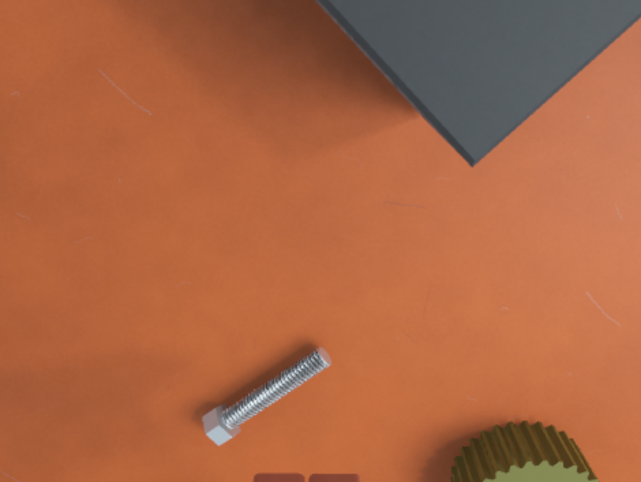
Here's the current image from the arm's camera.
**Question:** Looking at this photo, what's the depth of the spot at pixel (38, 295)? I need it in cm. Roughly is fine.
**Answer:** about 19 cm

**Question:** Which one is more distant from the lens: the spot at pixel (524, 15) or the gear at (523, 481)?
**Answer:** the gear at (523, 481)

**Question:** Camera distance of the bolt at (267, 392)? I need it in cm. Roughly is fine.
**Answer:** about 19 cm

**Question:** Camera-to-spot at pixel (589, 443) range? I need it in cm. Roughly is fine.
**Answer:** about 21 cm

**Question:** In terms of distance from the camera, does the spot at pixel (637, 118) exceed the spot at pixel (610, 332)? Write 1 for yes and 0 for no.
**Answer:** 0

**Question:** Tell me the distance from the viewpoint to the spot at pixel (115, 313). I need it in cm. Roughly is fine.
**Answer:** about 19 cm

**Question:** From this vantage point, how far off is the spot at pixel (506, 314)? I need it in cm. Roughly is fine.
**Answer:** about 19 cm

